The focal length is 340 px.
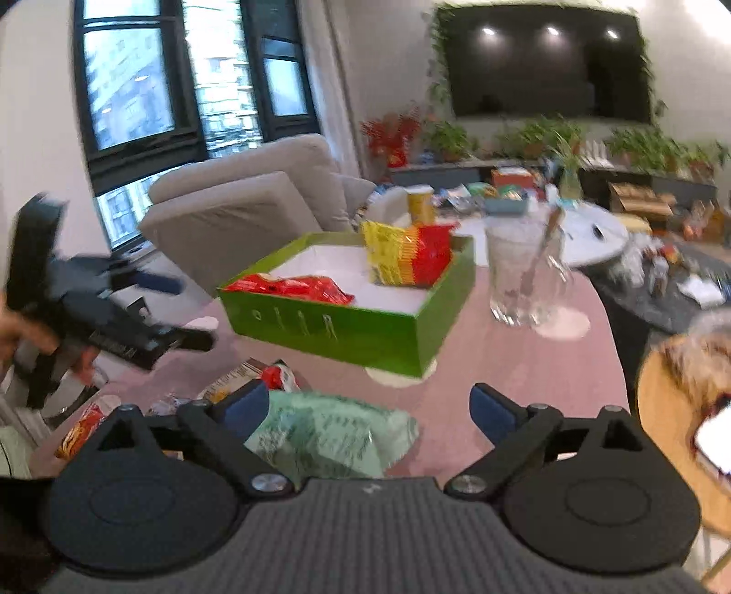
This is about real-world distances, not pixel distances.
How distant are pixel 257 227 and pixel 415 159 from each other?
208.0 cm

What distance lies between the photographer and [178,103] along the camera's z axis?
4.075 feet

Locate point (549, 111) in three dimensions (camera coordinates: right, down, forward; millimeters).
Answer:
(1301, -1381, 1920)

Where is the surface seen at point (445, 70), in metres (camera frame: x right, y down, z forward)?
(0.563, -1.730, 2.052)

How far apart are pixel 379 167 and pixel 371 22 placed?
1.28 meters

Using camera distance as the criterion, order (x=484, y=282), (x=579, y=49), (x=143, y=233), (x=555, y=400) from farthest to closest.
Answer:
(x=579, y=49) > (x=143, y=233) > (x=484, y=282) > (x=555, y=400)

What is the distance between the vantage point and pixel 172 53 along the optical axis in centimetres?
111.5

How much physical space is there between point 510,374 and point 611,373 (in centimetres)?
10.4

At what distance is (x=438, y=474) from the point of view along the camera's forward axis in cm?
21.7

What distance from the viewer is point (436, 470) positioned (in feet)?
0.72

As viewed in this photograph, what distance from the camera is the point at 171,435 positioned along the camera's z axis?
0.07m

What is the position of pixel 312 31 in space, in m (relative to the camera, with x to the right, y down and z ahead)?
(-0.414, -1.979, 1.867)

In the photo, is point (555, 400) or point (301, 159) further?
point (301, 159)

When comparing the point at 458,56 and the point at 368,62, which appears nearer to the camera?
the point at 458,56

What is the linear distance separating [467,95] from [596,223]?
5.843 ft

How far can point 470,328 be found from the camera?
367mm

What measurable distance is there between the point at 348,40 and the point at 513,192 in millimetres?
2102

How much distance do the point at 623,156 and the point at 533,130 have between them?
74.0 cm

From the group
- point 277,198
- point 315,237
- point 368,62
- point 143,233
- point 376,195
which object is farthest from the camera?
point 368,62

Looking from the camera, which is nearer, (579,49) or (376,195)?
(376,195)

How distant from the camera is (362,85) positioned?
2324 mm

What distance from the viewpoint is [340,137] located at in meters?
2.27

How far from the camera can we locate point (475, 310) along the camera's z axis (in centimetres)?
39.7
